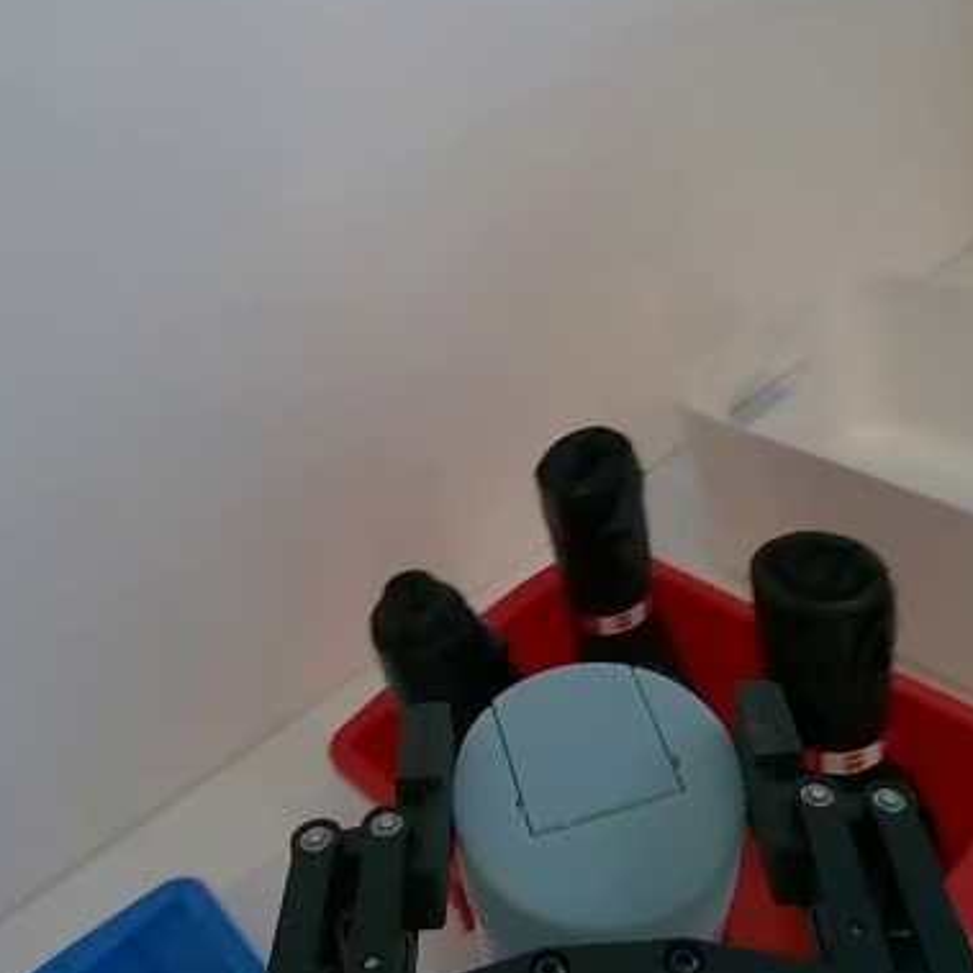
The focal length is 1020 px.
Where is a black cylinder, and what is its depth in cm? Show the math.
Location: (442, 653)
Opposite edges: (395, 692), (471, 612)
Size in the image = sqrt((471 - 395)^2 + (692 - 612)^2) = 110 px
Actual size: about 3.9 cm
Depth = focal length * actual size / size in the image = 1020 * 3.9 / 110 = 36.2 cm
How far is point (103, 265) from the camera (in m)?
0.41
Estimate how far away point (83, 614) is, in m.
0.45
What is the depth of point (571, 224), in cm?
58.4
